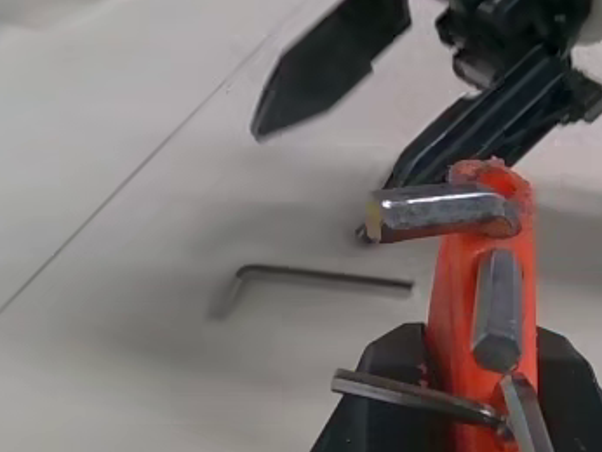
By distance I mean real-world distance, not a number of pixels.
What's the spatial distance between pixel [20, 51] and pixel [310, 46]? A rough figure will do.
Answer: About 10 inches, straight-line.
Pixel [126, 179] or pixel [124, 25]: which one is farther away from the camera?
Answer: Pixel [124, 25], it's more distant.
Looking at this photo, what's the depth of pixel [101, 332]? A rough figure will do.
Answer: It's about 9 inches away.
